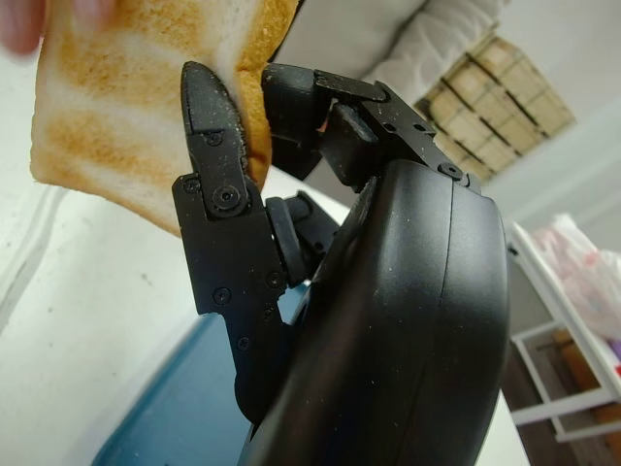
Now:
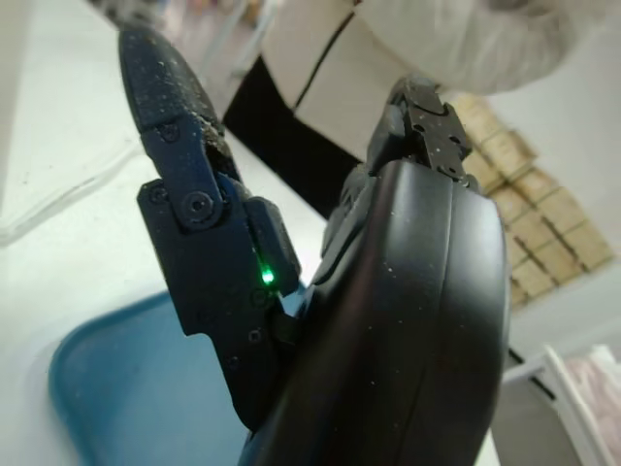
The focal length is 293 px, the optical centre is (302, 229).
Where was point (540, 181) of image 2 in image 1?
[503, 52]
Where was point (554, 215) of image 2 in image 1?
[517, 87]
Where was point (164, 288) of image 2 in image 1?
[163, 350]
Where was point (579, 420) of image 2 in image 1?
[545, 284]
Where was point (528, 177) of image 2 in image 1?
[491, 49]
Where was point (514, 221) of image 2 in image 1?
[479, 100]
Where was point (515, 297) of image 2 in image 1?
[481, 176]
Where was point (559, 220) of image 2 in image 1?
[521, 92]
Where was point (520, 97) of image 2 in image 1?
out of view
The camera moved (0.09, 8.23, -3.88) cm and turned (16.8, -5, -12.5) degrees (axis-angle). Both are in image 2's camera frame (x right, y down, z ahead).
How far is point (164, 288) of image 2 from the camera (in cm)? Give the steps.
In image 1: (163, 350)
Lens distortion: small
Corrected for the turn = (163, 350) rotated by (-16.8, 5, 12.5) degrees = (138, 421)
Shift in y = 421 - 288 = 133 px
Pixels from centre = 421 - 229 = 192 px
Depth = (focal length * move down - pixels from centre * move ahead) / shift = (293 * 8.23 - 192 * (-3.88)) / 133 = (2411.39 - (-744.96)) / 133 = 3156.35 / 133 = 23.7 cm
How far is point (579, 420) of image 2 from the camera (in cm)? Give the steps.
In image 1: (545, 284)
Lens distortion: too large to triangulate
Depth by eye ≈ 100.6 cm
